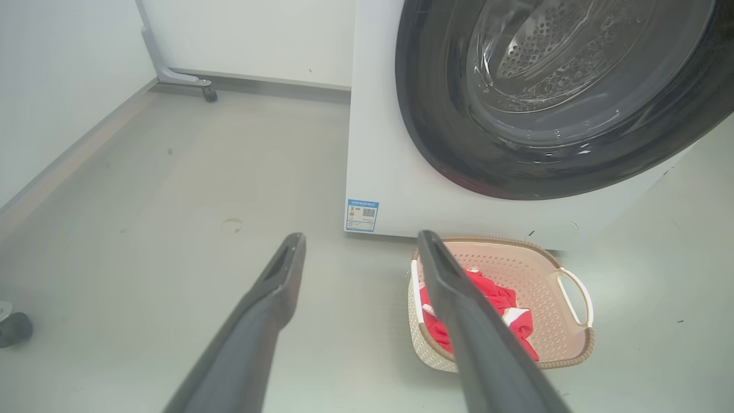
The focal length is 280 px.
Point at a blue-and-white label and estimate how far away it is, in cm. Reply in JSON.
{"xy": [360, 208], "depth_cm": 62.2}
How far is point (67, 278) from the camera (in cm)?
57.6
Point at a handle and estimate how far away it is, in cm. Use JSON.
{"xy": [564, 271], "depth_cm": 51.3}
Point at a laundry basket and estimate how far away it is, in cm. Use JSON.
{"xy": [513, 263], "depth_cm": 58.9}
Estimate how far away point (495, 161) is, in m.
0.466
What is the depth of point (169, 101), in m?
1.066
